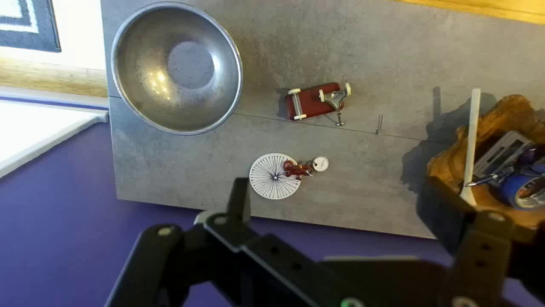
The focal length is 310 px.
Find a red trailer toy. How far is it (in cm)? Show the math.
Position in the image: (312, 102)
Edges: (286, 104), (343, 104)
Span in pixels = 343 - 286 = 57 px
Real span ~ 9.8 cm
Depth = focal length * real span / span in pixels = 310 * 9.8 / 57 = 53.3 cm
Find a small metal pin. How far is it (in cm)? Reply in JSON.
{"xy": [380, 125], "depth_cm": 57.7}
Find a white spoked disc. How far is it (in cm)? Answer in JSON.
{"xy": [272, 181], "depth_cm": 62.3}
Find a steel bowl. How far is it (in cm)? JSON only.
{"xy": [179, 68], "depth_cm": 54.8}
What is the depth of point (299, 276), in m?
0.08
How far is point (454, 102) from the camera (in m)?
0.56
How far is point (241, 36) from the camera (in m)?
0.52
